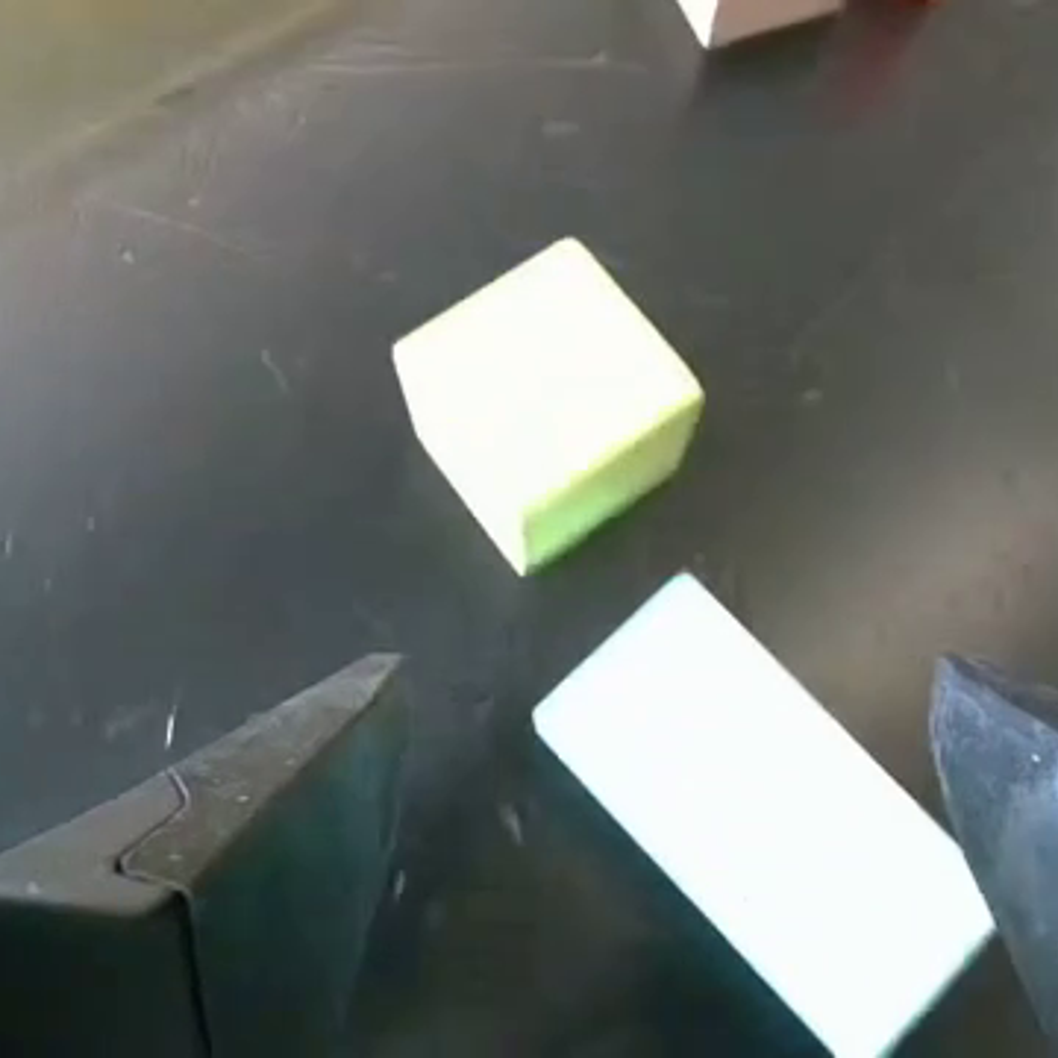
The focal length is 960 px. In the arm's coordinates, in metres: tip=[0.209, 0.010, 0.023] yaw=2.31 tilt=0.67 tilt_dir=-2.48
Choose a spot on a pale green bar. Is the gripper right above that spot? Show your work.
Pale green bar: pixel (759, 809)
Going straight down, the gripper lands at: (664, 722)
Error right in the image ≈ 0.013 m
Error up in the image ≈ -0.011 m
Image right, in the arm's axes = (cos(yaw), sin(yaw)) = (cos(2.31), sin(2.31)) = (-0.674, 0.739)
Image up, in the arm's axes = (-sin(yaw), cos(yaw)) = (-0.739, -0.674)
Move = error right * image right + error up * image up = 0.013 * (-0.674, 0.739) + (-0.011) * (-0.739, -0.674) = (-0.001, 0.017) m
Target = tip + move = (0.209, 0.010) + (-0.001, 0.017) = (0.208, 0.027) m
Length of the move = sqrt((-0.001)^2 + 0.017^2) = 0.017 m
Lined up (within 0.02 m)? 0.017 < 0.02, so yes
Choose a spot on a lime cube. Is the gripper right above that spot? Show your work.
Lime cube: pixel (548, 398)
Going straight down, the gripper lands at: (664, 722)
Error right in the image ≈ -0.017 m
Error up in the image ≈ 0.038 m
Image right, in the arm's axes = (cos(yaw), sin(yaw)) = (cos(2.31), sin(2.31)) = (-0.674, 0.739)
Image up, in the arm's axes = (-sin(yaw), cos(yaw)) = (-0.739, -0.674)
Move = error right * image right + error up * image up = -0.017 * (-0.674, 0.739) + 0.038 * (-0.739, -0.674) = (-0.017, -0.038) m
Target = tip + move = (0.209, 0.010) + (-0.017, -0.038) = (0.192, -0.028) m
Length of the move = sqrt((-0.017)^2 + (-0.038)^2) = 0.042 m
Lined up (within 0.02 m)? 0.042 >= 0.02, so no
